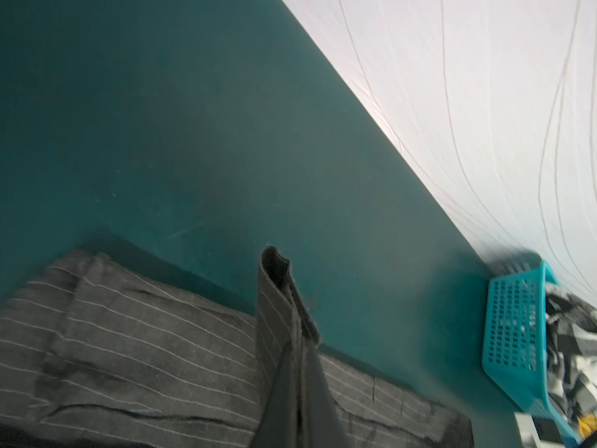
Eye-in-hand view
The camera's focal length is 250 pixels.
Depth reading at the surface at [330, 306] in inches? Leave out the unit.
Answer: 12.0
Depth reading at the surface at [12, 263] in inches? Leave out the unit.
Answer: 6.3
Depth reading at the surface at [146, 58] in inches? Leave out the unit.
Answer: 8.7
